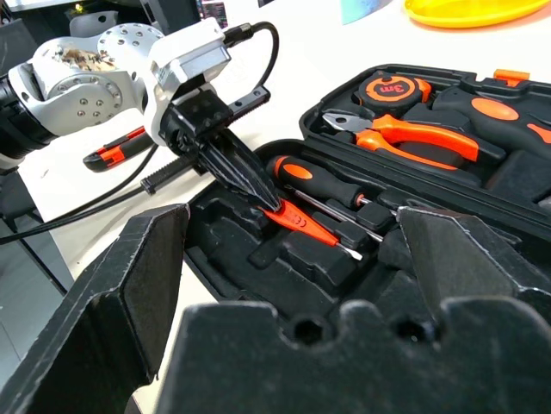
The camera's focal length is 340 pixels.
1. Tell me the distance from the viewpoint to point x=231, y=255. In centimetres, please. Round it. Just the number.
25
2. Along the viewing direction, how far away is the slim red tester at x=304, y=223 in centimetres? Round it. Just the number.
24
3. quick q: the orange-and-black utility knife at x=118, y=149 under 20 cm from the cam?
no
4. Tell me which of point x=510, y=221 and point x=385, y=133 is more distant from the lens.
point x=385, y=133
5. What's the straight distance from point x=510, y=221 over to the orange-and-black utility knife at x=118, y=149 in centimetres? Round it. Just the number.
31
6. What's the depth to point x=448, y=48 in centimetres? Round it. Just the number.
42
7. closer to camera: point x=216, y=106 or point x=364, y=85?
point x=216, y=106
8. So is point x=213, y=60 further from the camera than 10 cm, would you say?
yes
